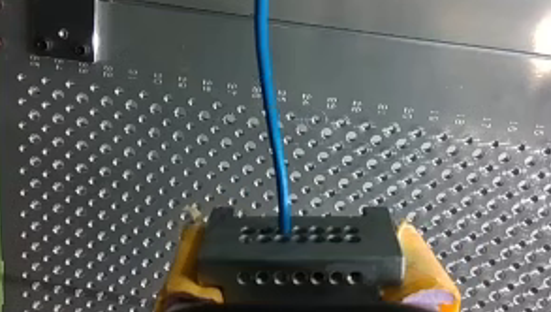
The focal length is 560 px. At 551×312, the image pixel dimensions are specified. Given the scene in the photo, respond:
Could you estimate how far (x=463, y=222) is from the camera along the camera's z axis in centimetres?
46.1

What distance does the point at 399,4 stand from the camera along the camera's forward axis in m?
0.417

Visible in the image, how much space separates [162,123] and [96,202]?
9.5 centimetres

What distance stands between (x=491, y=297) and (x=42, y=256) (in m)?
0.395

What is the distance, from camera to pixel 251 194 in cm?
47.3

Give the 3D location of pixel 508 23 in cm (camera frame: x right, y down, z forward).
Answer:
(17.0, -9.7, 41.2)

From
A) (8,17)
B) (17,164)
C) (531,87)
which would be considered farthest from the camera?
(17,164)

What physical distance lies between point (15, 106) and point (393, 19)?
12.26 inches

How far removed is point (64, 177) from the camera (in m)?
0.487

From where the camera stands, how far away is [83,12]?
0.441 m

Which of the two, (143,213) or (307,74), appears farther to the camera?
(143,213)

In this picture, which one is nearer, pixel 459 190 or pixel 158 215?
pixel 459 190

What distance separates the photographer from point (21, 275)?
0.520m

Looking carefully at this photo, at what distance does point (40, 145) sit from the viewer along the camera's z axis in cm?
48.1

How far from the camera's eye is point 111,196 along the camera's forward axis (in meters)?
0.487

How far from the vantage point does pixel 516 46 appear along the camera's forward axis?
416mm

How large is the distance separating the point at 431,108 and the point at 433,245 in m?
0.117

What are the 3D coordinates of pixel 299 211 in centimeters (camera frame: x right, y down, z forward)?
(2.1, 4.7, 47.3)

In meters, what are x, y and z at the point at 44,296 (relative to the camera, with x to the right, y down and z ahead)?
(-0.211, 0.128, 0.523)

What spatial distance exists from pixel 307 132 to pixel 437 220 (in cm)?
13.1

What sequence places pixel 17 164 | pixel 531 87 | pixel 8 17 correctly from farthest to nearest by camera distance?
pixel 17 164, pixel 8 17, pixel 531 87

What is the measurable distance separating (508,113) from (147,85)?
283mm

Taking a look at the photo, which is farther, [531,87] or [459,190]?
[459,190]
